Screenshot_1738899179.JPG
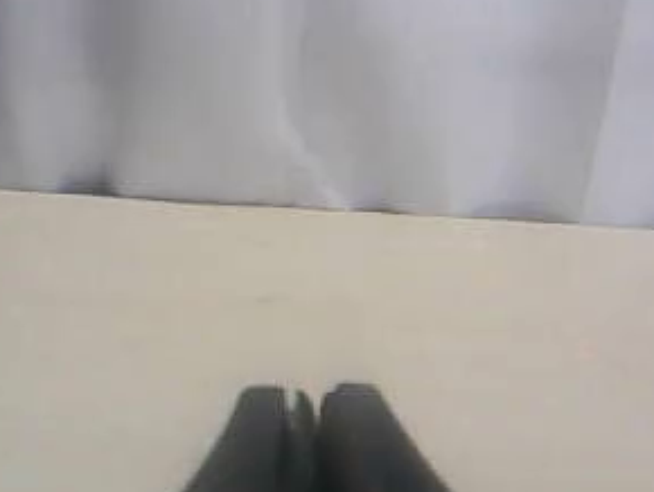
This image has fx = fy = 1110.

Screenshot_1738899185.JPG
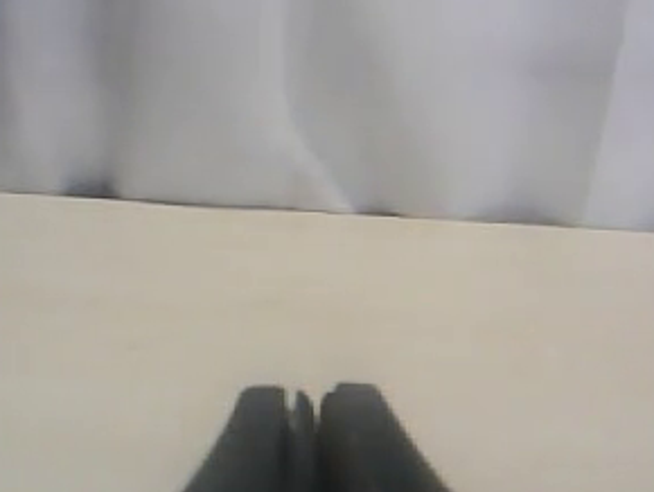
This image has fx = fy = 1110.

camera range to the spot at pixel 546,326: 58.1 centimeters
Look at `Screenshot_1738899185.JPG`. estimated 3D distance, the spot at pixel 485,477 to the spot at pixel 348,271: 18.4 centimeters
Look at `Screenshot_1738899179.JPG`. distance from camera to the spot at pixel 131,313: 56.2 centimeters
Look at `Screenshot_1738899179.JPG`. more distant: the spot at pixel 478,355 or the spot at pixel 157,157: the spot at pixel 157,157
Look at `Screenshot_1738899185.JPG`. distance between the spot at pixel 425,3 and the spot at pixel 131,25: 16.9 centimeters
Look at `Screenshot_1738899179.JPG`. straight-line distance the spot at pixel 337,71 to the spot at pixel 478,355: 19.8 centimeters
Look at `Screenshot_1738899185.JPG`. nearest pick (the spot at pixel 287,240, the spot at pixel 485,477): the spot at pixel 485,477
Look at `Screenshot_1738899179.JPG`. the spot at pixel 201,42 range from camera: 64.0 centimeters
